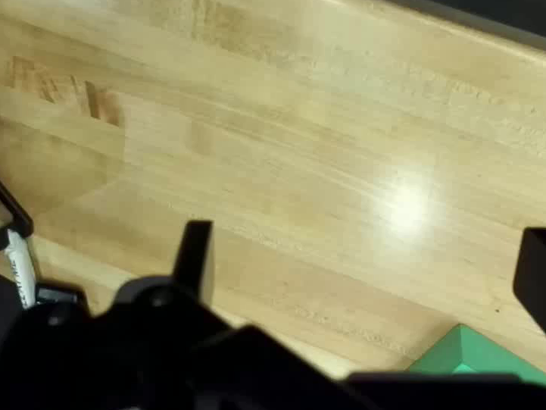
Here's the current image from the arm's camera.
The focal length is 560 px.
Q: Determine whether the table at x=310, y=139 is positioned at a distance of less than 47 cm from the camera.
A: yes
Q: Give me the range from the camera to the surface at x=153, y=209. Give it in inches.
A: approximately 16.1 in
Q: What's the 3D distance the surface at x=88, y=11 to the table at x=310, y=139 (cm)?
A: approximately 15.8 cm
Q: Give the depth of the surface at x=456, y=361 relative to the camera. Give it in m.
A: approximately 0.366 m
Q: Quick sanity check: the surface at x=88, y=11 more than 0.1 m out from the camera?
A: yes
